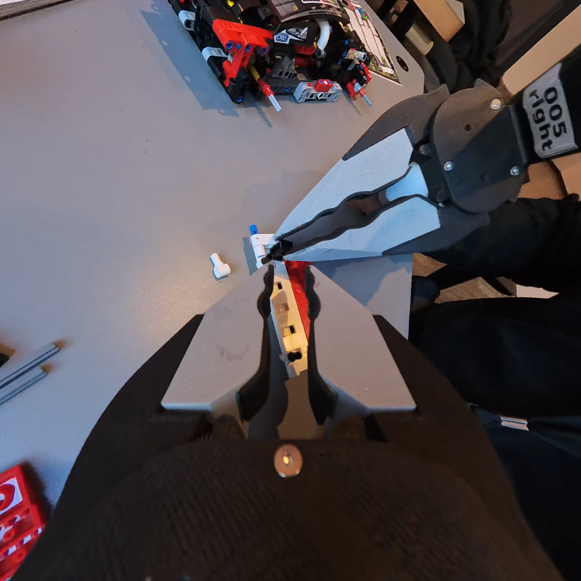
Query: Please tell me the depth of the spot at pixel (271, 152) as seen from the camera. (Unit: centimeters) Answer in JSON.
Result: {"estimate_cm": 22.0}
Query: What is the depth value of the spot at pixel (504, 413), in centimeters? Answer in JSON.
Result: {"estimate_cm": 20.3}
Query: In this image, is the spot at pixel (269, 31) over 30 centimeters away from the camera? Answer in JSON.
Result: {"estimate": false}
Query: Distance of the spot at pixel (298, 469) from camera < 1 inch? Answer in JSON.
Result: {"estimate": false}
